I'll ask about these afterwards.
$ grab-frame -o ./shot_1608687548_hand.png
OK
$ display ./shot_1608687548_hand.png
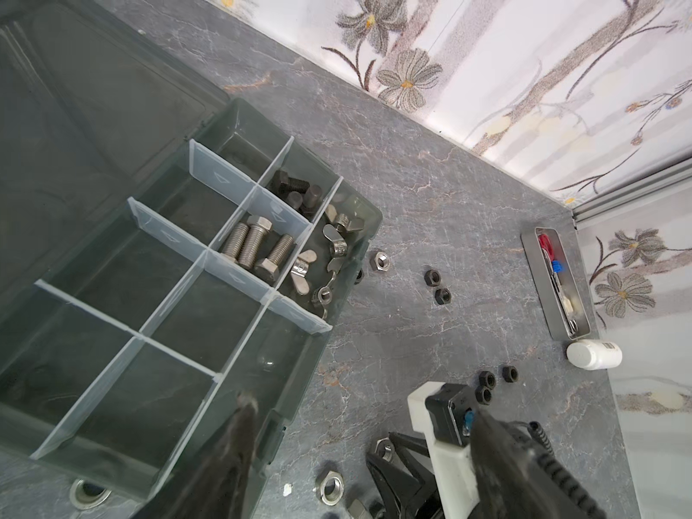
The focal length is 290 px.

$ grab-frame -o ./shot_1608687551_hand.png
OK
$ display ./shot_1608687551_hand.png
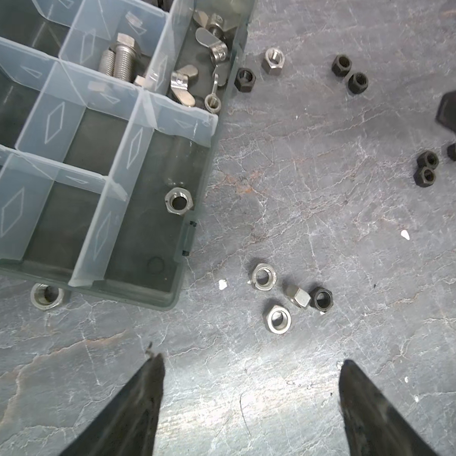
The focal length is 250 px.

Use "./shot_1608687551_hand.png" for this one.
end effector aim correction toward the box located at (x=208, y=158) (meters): left: 0.036; up: 0.035
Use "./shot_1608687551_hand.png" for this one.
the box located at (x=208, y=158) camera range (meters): 0.230
